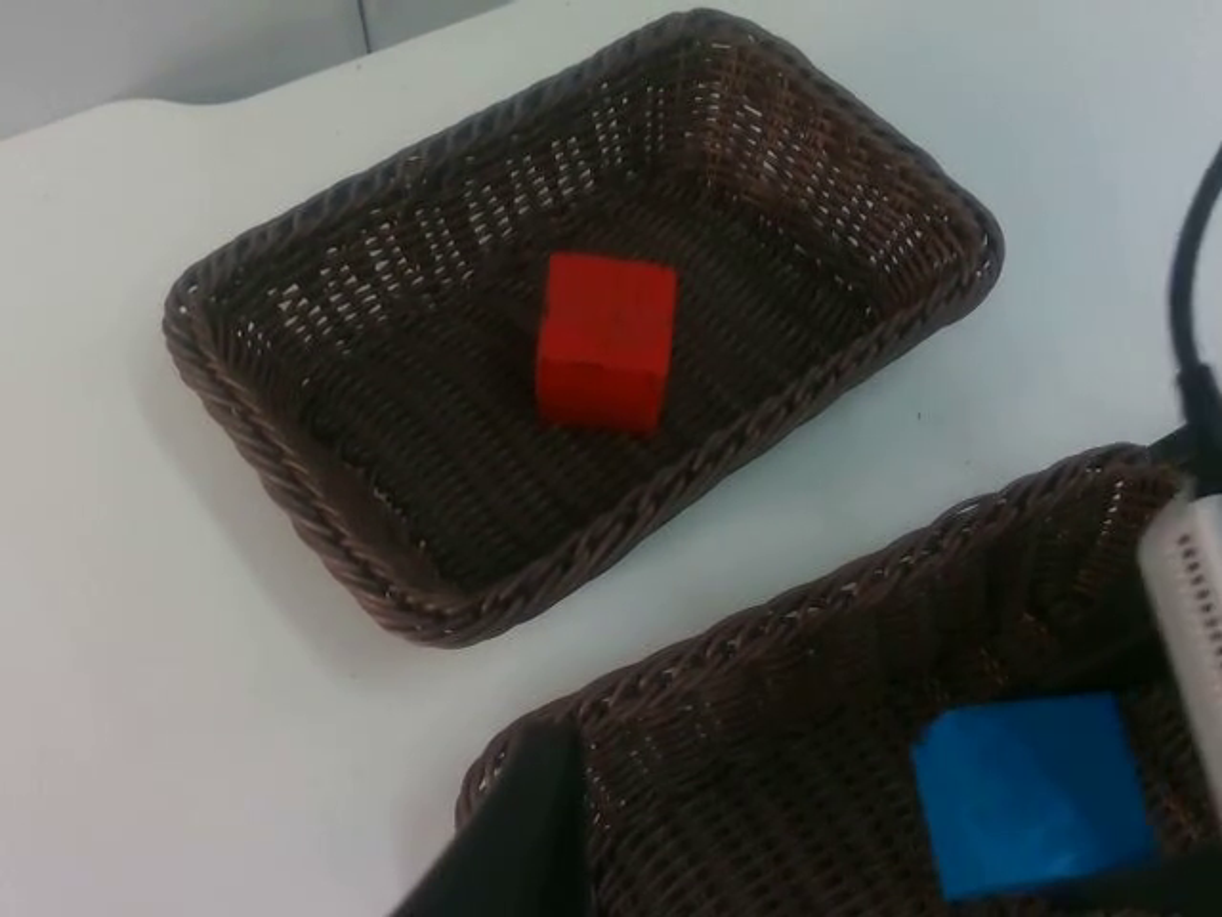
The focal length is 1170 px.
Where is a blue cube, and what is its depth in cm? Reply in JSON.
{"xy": [1032, 791], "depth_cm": 35.4}
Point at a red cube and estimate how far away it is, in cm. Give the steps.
Position in the image: (606, 342)
Edges: (593, 425), (617, 259)
Apparent size = √((617 − 593)² + (425 − 259)²) = 168 px
Real size ≈ 6.6 cm
Depth = focal length × real size / apparent size = 1170 × 6.6 / 168 = 46.0 cm
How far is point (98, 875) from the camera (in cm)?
39.7
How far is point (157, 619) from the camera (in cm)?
44.3
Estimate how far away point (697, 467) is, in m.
0.408
